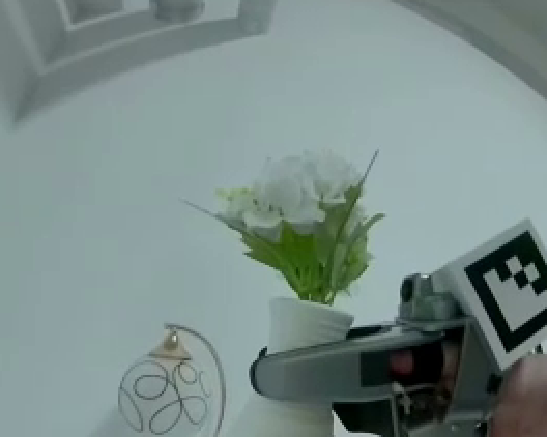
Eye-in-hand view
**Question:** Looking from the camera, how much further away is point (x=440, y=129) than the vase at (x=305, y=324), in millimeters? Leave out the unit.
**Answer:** 747

